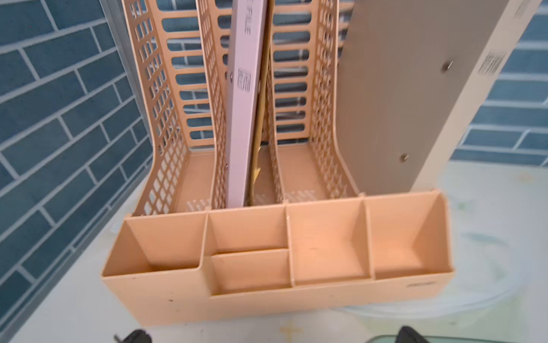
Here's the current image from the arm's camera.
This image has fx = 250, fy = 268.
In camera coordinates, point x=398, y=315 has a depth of 0.260 metres.
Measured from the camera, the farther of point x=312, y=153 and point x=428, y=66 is point x=312, y=153.
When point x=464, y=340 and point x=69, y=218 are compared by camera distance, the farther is point x=69, y=218.
